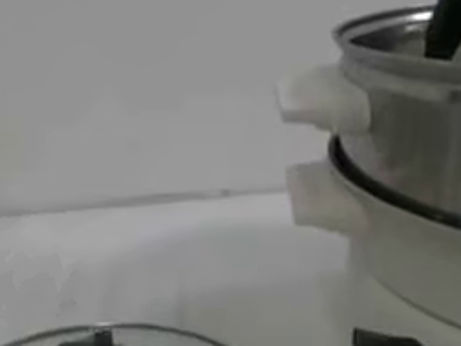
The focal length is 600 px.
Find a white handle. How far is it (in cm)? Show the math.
Pixel: (321, 101)
Edge pixels: (277, 99), (368, 99)
Size in the image = 368 − 277 = 91 px
Actual size ≈ 5.0 cm
Depth = focal length × actual size ÷ size in the image = 600 × 5.0 ÷ 91 = 33.0 cm
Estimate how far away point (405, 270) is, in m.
0.311
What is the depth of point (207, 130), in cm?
68.5
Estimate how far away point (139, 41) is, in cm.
64.7
